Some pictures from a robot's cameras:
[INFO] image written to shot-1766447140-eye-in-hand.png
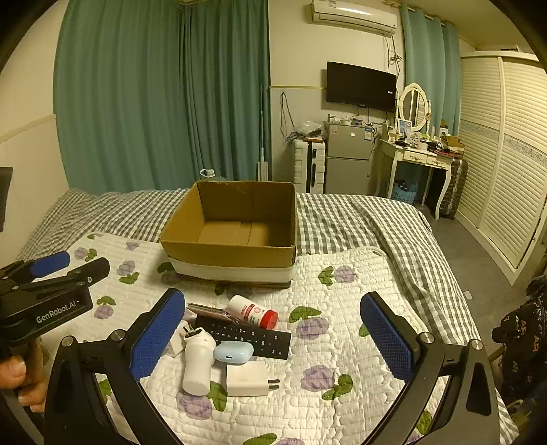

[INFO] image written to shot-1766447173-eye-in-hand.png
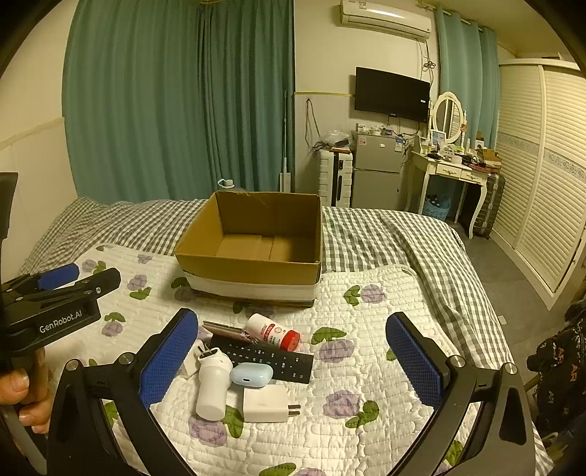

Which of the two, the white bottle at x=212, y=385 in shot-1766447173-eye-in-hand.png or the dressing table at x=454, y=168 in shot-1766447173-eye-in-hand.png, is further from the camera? The dressing table.
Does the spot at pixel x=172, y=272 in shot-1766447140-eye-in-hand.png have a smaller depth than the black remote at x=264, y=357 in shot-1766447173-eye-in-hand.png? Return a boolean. False
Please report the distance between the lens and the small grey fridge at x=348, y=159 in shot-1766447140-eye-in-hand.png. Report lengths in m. ~1.69 m.
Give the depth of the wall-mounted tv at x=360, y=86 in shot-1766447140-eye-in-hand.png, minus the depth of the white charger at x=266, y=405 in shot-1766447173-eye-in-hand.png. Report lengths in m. 1.35 m.
